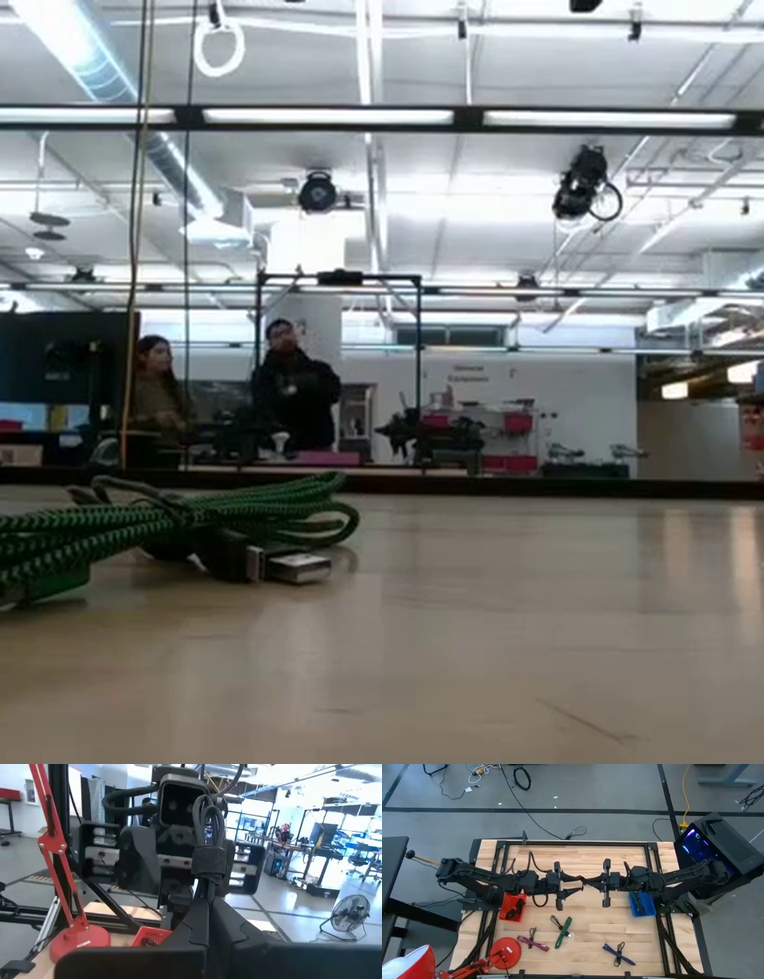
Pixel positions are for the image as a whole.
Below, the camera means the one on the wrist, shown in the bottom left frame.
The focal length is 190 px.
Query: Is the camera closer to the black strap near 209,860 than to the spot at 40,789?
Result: Yes
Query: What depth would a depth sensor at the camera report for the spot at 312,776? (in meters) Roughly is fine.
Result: 4.3 m
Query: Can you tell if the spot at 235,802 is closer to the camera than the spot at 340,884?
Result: No
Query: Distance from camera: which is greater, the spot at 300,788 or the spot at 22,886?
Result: The spot at 300,788
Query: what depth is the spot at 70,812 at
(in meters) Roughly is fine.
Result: 0.5 m
